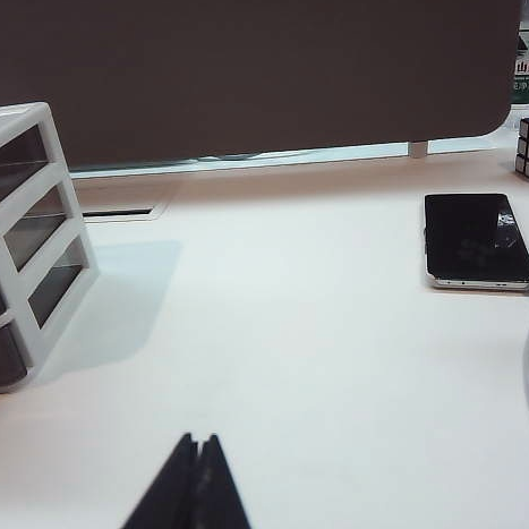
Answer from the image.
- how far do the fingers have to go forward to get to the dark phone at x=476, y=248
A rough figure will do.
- 30 cm along the approach axis.
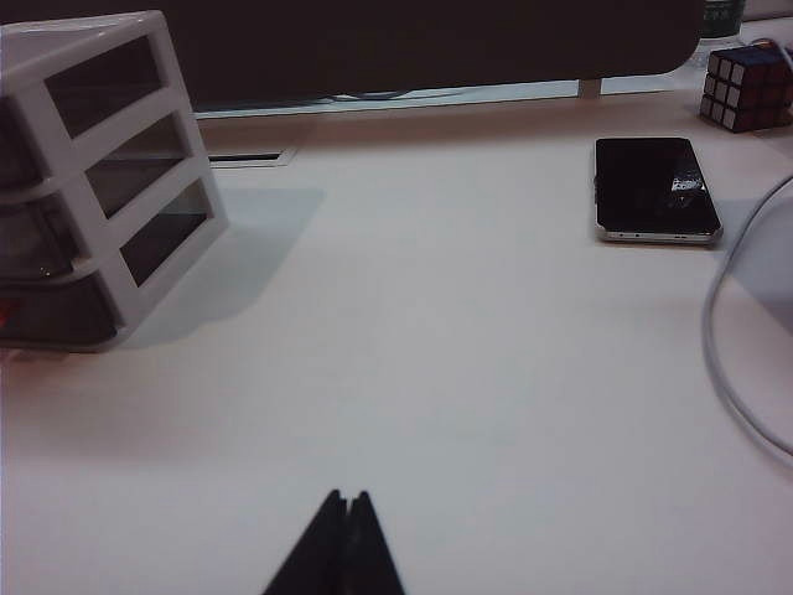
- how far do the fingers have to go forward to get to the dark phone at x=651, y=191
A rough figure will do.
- 33 cm along the approach axis.
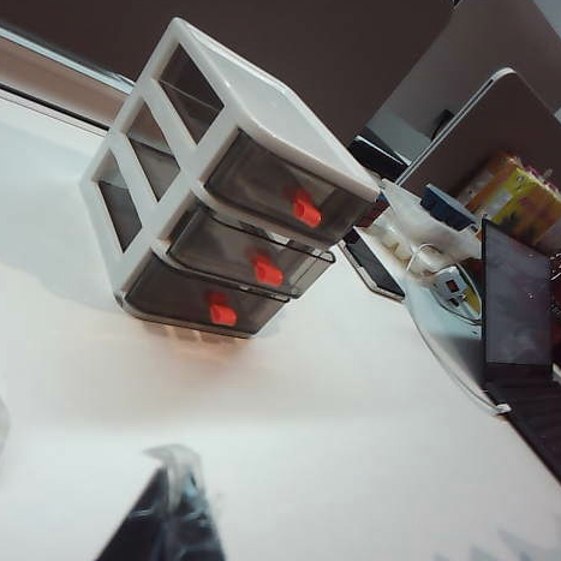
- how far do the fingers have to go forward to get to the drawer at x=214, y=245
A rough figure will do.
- 26 cm along the approach axis.
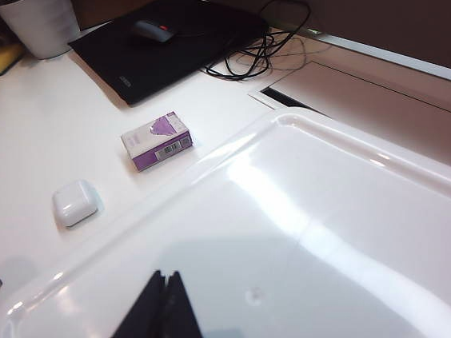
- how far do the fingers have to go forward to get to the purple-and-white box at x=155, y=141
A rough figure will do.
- 30 cm along the approach axis.
